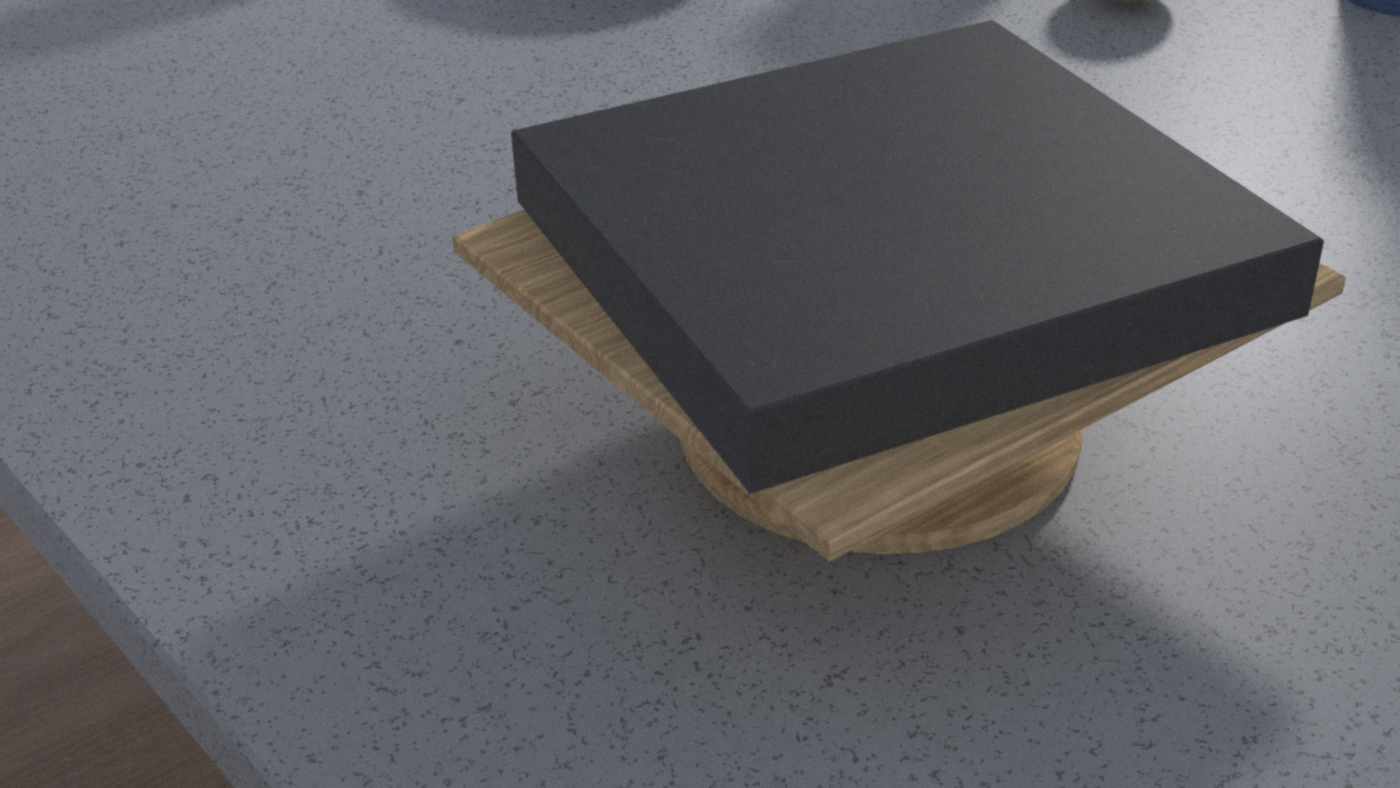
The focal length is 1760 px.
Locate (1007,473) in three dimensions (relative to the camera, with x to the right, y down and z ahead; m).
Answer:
(0.100, 0.026, 0.572)

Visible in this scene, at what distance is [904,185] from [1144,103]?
29.8cm

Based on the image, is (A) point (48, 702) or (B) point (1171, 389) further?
(A) point (48, 702)

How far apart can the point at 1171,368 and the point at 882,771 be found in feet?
0.475

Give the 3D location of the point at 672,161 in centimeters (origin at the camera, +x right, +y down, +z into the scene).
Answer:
(-0.9, -7.4, 56.1)

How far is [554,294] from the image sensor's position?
1.808 ft

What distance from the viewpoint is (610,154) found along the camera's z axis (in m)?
0.566

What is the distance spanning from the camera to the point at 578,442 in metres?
0.604

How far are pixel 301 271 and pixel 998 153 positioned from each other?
0.290 metres

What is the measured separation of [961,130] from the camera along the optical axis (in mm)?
574

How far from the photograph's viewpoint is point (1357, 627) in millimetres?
521

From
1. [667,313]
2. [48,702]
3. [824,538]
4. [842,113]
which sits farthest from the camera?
[48,702]

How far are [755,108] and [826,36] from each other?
0.291 meters

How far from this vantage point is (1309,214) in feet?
2.350

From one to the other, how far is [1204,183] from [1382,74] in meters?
0.331

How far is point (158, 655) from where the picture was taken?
1.729ft

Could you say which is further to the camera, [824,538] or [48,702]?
[48,702]

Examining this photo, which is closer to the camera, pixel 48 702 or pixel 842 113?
pixel 842 113

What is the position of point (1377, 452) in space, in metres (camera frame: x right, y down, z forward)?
(0.227, 0.020, 0.589)

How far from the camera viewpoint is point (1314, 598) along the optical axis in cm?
53.2

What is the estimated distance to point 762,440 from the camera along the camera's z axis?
0.459m

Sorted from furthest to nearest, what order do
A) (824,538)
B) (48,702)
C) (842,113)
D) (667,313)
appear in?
(48,702) → (842,113) → (667,313) → (824,538)

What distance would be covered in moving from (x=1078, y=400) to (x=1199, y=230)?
0.067 metres
